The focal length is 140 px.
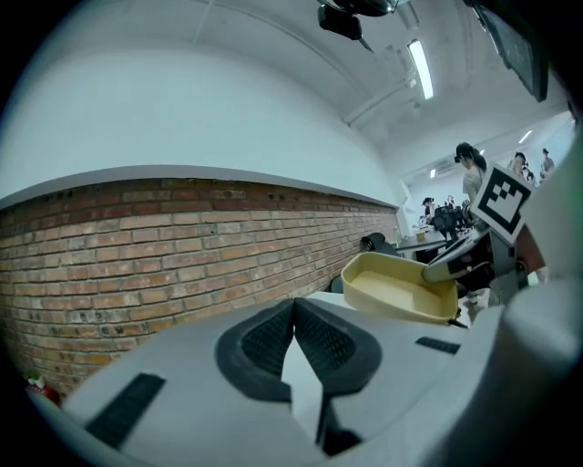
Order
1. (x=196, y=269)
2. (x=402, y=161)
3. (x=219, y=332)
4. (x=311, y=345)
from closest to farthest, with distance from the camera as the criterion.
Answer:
1. (x=219, y=332)
2. (x=311, y=345)
3. (x=196, y=269)
4. (x=402, y=161)

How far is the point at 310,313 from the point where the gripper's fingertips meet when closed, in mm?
25

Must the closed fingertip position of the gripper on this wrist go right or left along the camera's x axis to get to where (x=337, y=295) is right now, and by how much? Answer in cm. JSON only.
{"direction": "right", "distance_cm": 23.2}

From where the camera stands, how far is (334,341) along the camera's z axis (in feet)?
0.212

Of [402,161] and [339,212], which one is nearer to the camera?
[339,212]

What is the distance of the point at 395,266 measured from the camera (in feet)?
0.675

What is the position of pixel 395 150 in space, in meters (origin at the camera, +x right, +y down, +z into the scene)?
(2.489, -1.981, 2.575)

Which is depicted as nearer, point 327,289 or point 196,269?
point 196,269

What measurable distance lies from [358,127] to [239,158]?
2876 mm

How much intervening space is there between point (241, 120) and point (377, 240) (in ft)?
4.786

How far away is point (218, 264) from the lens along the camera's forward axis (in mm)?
541

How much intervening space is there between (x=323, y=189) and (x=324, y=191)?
0.125 ft

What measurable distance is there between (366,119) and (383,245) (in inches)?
97.27

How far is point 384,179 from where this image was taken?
2.299 m

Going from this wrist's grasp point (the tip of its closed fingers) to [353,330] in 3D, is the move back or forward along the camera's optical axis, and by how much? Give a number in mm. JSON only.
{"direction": "back", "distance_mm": 49}

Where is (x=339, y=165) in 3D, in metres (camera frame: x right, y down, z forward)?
(0.423, -0.612, 1.143)

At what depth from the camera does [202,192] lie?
56.0 cm

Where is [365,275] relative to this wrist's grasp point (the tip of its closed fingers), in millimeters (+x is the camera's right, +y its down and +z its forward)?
(128, 27, 124)

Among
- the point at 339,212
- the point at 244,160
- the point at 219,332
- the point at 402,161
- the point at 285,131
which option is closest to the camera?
the point at 219,332

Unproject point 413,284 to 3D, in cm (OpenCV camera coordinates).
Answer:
(20.2, 8.6, 17.9)

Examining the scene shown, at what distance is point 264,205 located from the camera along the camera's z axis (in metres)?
0.747

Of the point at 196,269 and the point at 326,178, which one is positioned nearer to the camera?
the point at 196,269

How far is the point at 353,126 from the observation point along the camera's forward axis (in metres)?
1.857

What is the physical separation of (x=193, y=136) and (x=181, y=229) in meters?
0.405

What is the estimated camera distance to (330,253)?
984 mm

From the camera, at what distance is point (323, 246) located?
959 mm

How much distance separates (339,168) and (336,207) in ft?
1.173
